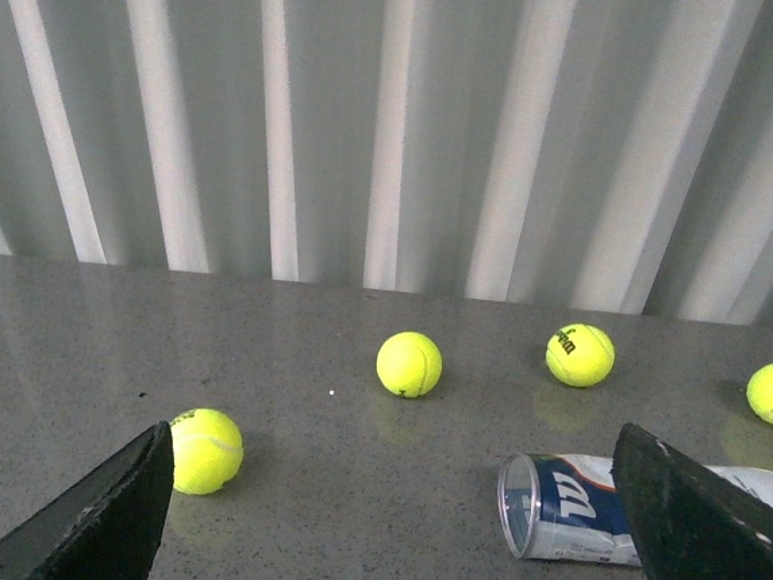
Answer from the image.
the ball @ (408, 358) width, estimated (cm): 6.5
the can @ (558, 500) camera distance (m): 0.365
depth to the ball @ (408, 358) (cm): 52.9
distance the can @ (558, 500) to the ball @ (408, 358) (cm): 20.4
